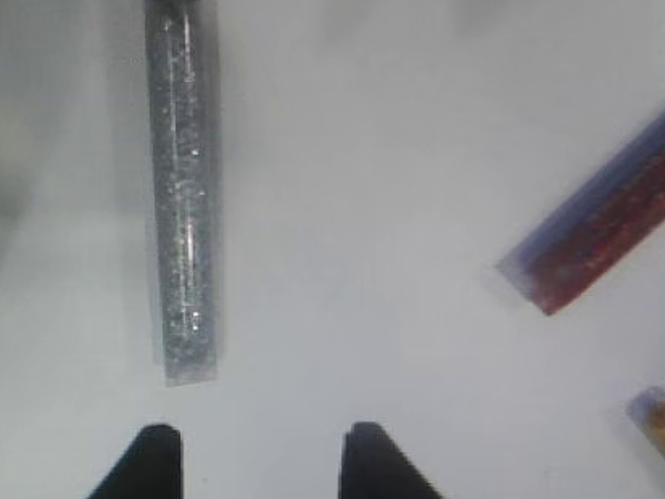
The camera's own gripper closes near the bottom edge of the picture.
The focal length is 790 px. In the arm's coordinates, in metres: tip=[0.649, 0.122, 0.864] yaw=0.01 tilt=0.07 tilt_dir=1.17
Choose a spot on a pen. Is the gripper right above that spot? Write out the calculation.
Pen: pixel (179, 202)
Spot straight below the gripper: (247, 285)
Error right in the picture ≈ -0.018 m
Error up in the picture ≈ 0.023 m
Picture right, in the arm's axes = (cos(yaw), sin(yaw)) = (cos(0.01), sin(0.01)) = (1.000, 0.010)
Picture up, in the arm's axes = (-sin(yaw), cos(yaw)) = (-0.010, 1.000)
Move = error right × picture right + error up × picture up = -0.018 × (1.000, 0.010) + 0.023 × (-0.010, 1.000) = (-0.018, 0.023) m
Goal = tip + move = (0.649, 0.122) + (-0.018, 0.023) = (0.631, 0.145) m
Length of the move = √((-0.018)² + 0.023²) = 0.029 m
Lined up (within 0.02 m)? 0.029 ≥ 0.02, so no
